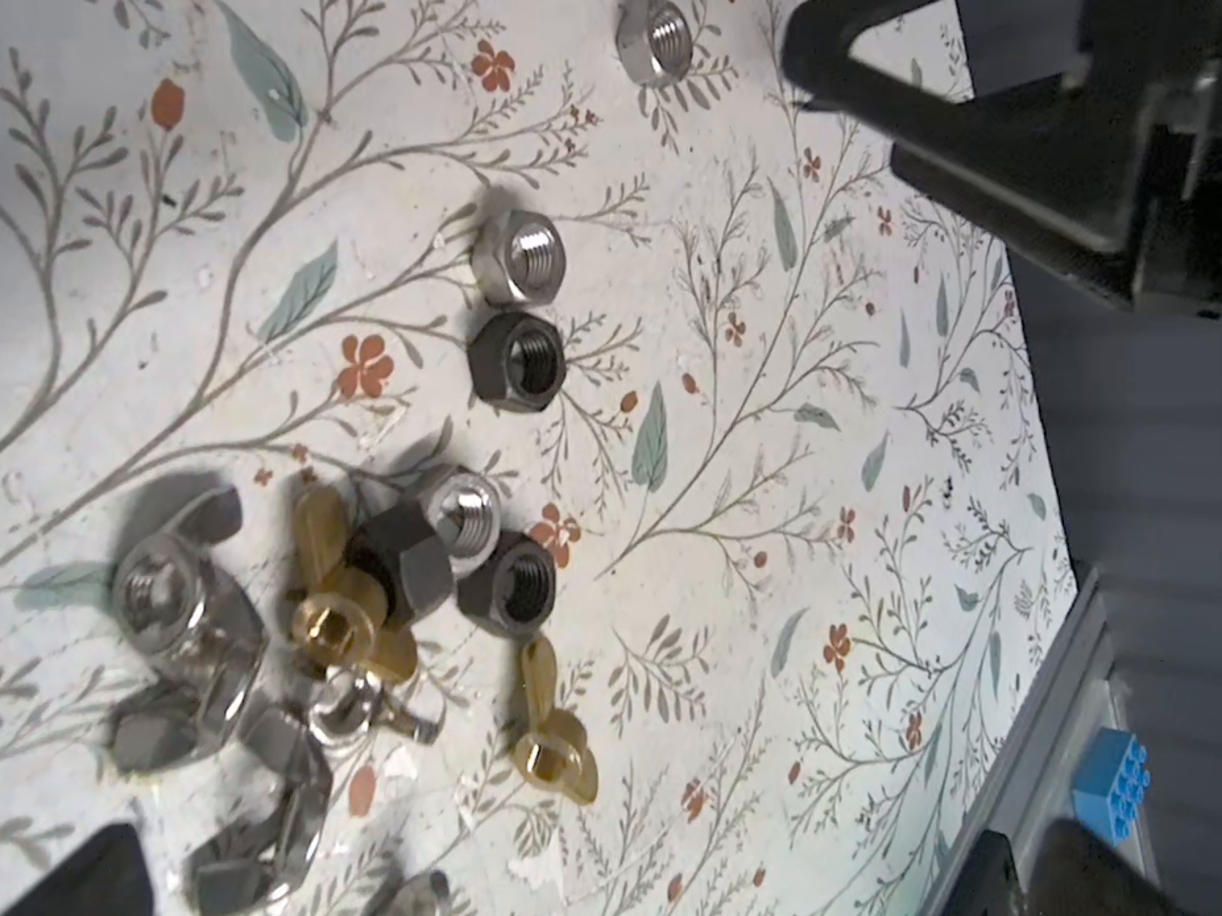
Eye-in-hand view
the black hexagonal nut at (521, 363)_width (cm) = 2.7
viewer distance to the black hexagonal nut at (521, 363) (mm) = 248
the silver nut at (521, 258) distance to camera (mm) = 250
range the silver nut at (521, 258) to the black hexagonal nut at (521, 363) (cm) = 2.7
